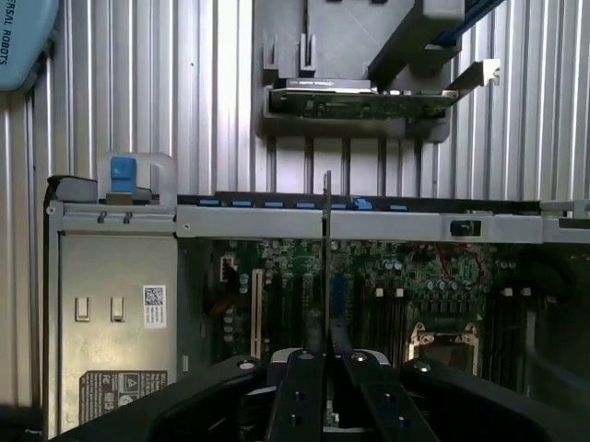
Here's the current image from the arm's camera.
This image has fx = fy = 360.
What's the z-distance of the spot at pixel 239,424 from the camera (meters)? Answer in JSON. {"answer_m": 0.100}
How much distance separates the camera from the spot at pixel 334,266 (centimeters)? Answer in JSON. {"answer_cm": 36.8}
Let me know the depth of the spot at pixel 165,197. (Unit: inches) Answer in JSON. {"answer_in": 9.3}
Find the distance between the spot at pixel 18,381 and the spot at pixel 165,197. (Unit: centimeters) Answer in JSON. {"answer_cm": 29.2}
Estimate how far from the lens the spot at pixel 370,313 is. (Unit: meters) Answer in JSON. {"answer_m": 0.371}
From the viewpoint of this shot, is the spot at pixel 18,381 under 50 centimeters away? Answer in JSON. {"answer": true}
